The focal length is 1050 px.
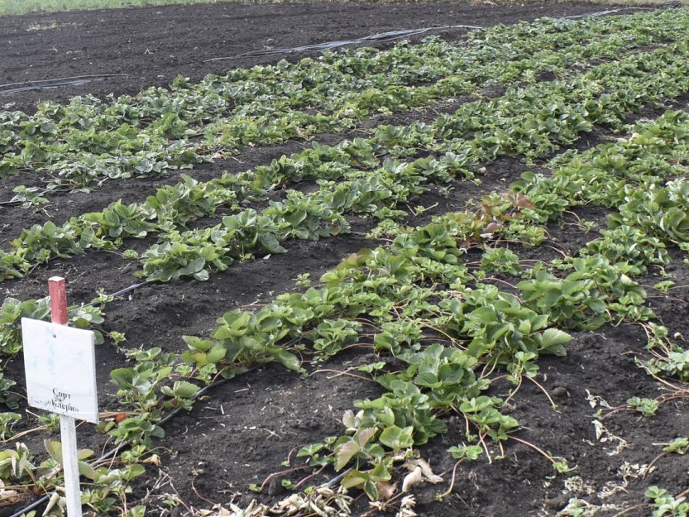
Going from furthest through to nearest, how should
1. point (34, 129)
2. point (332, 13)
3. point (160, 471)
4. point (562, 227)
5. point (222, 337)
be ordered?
point (332, 13) → point (34, 129) → point (562, 227) → point (222, 337) → point (160, 471)

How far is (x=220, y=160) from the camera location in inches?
397

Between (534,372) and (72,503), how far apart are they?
248 cm

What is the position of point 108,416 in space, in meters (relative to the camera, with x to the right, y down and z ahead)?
(-1.10, 0.74, 4.84)

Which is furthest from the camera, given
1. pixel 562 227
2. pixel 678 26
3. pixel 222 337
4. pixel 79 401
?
pixel 678 26

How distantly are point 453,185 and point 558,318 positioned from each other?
364cm

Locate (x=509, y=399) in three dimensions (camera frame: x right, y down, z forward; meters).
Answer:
(0.80, 0.69, 5.08)

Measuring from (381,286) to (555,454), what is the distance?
6.09ft

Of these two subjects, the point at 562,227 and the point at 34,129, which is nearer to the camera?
the point at 562,227

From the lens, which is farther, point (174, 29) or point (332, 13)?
point (332, 13)

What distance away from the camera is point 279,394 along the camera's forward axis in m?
5.18

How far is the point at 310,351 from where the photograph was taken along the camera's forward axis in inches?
222

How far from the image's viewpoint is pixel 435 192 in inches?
358

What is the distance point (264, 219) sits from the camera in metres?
7.38

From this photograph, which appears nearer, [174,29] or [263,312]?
[263,312]

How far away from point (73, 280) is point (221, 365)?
1.87 metres

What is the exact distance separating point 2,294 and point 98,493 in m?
2.71

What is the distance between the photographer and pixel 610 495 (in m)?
4.32

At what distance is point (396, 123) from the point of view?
12.1 m

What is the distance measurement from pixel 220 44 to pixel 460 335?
14.7m

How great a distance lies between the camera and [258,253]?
736 cm

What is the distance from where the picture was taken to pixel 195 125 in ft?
38.6

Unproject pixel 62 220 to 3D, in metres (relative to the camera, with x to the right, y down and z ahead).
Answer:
(-2.20, -0.29, 8.19)
